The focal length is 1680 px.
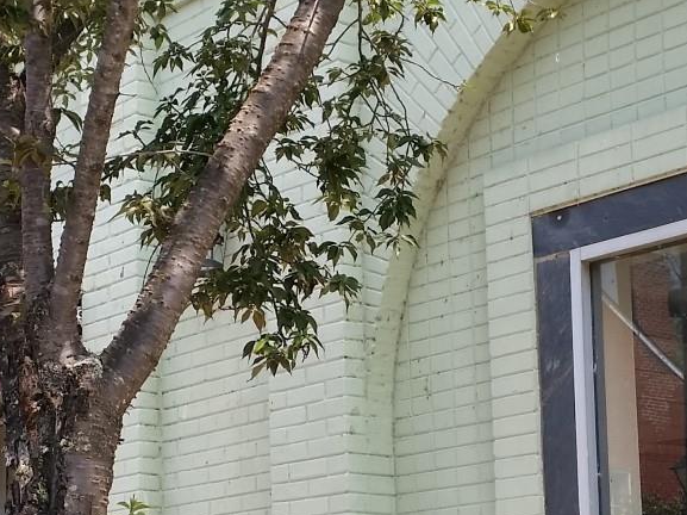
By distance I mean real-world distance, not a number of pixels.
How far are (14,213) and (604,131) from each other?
251cm

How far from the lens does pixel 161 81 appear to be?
26.9 ft

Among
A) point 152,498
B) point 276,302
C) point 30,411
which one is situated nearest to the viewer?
point 30,411

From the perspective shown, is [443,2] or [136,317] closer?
[136,317]

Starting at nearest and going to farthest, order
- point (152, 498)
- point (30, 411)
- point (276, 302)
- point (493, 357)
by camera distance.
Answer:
point (30, 411)
point (276, 302)
point (493, 357)
point (152, 498)

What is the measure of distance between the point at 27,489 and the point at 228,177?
957 mm

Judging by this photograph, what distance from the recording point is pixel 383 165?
6.96 metres

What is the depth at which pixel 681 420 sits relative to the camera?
20.0 feet

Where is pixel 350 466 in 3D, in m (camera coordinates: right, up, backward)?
(0.03, -0.83, -6.66)

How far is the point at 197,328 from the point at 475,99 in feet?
5.83

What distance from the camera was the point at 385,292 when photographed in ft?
22.5

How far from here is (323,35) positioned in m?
4.59

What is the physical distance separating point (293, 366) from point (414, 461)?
1.08 metres

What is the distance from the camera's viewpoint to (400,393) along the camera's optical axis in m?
6.88

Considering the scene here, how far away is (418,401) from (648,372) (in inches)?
39.3

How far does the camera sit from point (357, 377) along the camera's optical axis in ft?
22.3

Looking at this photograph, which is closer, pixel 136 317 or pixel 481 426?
pixel 136 317

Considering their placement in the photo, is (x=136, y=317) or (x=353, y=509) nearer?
(x=136, y=317)

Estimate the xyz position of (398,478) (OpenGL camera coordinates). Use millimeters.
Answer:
(223, -895, -6806)

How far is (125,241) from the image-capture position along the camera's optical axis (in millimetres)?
8046

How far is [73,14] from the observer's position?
213 inches

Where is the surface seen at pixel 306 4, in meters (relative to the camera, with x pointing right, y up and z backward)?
(-0.10, 0.69, -4.71)

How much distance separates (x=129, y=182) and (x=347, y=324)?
1.71 metres
